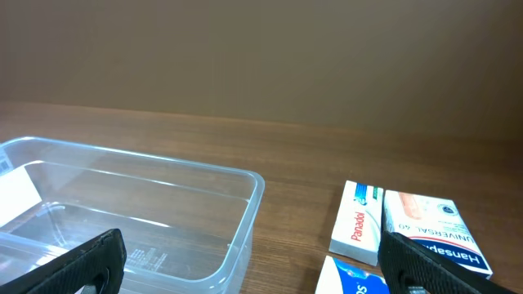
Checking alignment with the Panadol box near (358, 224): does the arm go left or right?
Right.
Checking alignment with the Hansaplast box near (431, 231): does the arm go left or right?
Right.
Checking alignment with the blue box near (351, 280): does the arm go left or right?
Right.
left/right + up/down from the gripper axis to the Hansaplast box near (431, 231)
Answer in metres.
Right by 0.185 m and down by 0.129 m.
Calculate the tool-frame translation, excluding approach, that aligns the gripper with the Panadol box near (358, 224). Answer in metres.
Right by 0.114 m and down by 0.138 m.
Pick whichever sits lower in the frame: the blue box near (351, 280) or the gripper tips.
The blue box near (351, 280).
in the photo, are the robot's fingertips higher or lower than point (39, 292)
Higher.
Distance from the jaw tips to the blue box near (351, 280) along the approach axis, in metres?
0.096 m.
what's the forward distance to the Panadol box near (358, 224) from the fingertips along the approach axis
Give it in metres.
0.170 m.
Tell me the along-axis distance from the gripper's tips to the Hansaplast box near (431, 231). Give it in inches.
5.8 in.
